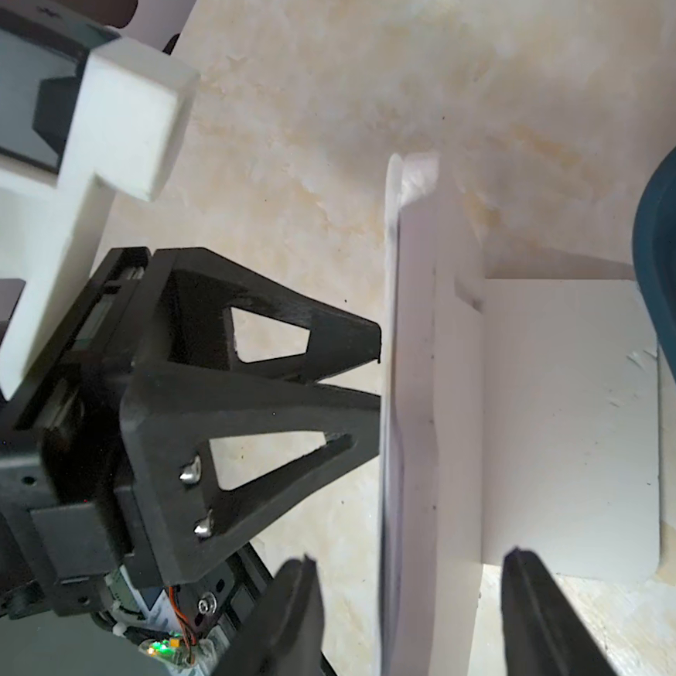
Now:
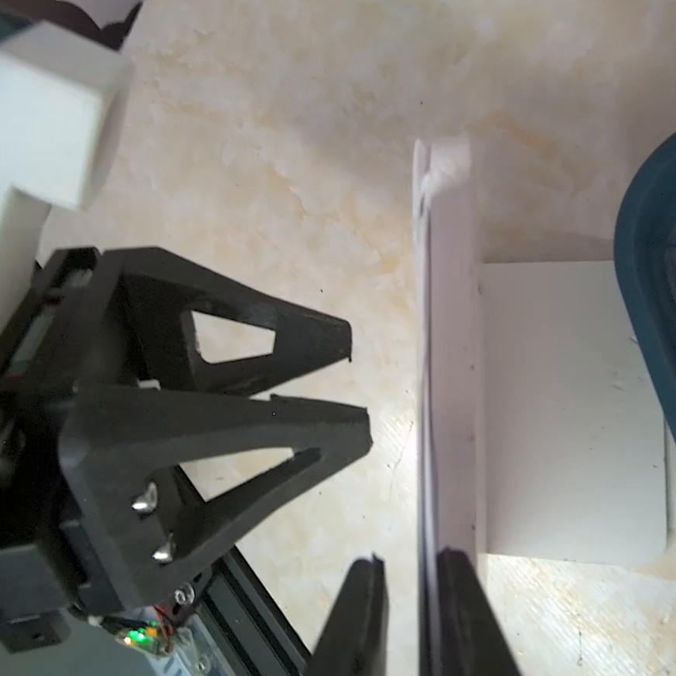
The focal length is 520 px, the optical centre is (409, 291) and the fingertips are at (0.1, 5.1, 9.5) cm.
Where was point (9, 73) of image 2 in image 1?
[101, 74]
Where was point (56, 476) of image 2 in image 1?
[114, 440]
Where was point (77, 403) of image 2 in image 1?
[135, 376]
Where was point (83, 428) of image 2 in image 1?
[142, 395]
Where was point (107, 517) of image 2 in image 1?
[156, 484]
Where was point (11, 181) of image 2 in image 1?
[94, 169]
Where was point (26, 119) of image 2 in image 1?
[112, 114]
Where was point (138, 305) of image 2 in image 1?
[185, 299]
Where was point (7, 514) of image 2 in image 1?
[67, 477]
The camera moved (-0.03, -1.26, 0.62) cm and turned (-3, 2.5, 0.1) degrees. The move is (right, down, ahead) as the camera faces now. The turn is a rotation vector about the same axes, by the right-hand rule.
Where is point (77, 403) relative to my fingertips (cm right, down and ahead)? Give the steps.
Same point in image 1: (135, 376)
Lens distortion: small
With the camera's turn undone = (135, 376) rotated by (3, -2.5, -0.1) degrees = (108, 350)
Parallax in y = 350 - 403 = -53 px
Pixels from centre = 350 - 291 = 59 px
Depth = (focal length * move down - pixels from centre * move ahead) / parallax = (520 * (-1.26) - 59 * 0.62) / (-53) = (-655.2 - 36.58) / (-53) = -691.78 / (-53) = 13.1 cm
Right of the camera ≈ -8.3 cm
Down from the camera ≈ 2.6 cm
Offset = (right, down, depth) - fingertips = (-8.3, 2.6, 13.1) - (0.1, 5.1, 9.5) = (-8.4, -2.5, 3.6) cm
Between the fingers? no
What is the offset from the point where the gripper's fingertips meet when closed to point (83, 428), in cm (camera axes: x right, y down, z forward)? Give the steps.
Same point in image 1: (142, 395)
Lens distortion: small
With the camera's turn undone = (142, 395) rotated by (3, -2.5, -0.1) degrees = (115, 370)
Parallax in y = 370 - 428 = -58 px
Pixels from centre = 370 - 291 = 79 px
Depth = (focal length * move down - pixels from centre * move ahead) / parallax = (520 * (-1.26) - 79 * 0.62) / (-58) = (-655.2 - 48.98) / (-58) = -704.18 / (-58) = 12.1 cm
Right of the camera ≈ -7.6 cm
Down from the camera ≈ 3.0 cm
Offset = (right, down, depth) - fingertips = (-7.6, 3.0, 12.1) - (0.1, 5.1, 9.5) = (-7.7, -2.1, 2.6) cm
Between the fingers? no
